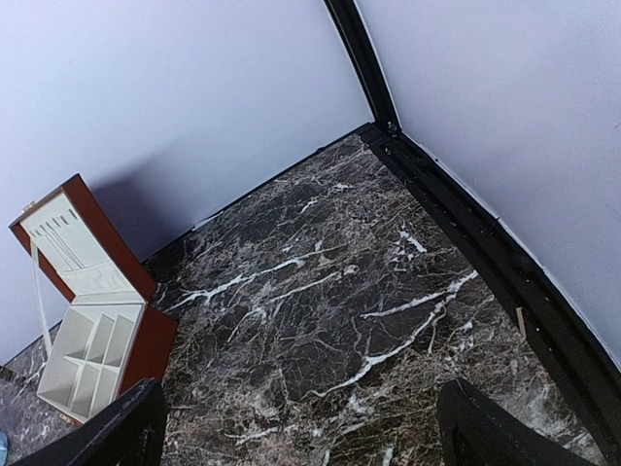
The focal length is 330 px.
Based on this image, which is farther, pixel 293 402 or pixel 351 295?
pixel 351 295

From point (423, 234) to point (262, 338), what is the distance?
0.20 m

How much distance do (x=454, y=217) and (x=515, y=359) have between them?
0.577ft

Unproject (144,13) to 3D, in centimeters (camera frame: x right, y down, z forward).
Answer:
(-20.6, -27.6, 31.8)

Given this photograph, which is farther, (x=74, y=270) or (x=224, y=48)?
(x=74, y=270)

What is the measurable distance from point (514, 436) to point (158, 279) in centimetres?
51.1

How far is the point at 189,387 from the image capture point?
0.34 meters

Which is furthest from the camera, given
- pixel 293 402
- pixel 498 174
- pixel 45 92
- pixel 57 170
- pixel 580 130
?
pixel 57 170

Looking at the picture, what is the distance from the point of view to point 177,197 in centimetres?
50.5

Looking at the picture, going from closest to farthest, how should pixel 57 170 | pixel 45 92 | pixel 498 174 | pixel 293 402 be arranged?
pixel 293 402 → pixel 498 174 → pixel 45 92 → pixel 57 170

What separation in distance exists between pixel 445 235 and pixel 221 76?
0.35 m

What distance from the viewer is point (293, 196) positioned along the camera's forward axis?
46.1 centimetres

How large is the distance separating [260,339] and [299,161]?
294mm

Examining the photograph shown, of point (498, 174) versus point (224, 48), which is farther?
point (224, 48)

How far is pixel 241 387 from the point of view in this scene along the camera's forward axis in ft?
1.02

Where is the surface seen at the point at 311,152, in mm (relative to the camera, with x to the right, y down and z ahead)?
(2, -130, 528)

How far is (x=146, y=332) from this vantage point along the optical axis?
0.35m

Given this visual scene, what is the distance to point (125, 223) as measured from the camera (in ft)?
1.64

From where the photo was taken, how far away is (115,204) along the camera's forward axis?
47.4 centimetres

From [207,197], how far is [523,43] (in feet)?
1.57

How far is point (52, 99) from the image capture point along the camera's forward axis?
33.8cm

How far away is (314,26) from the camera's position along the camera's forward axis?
0.40 metres

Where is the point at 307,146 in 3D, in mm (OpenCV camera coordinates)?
(-4, -138, 520)
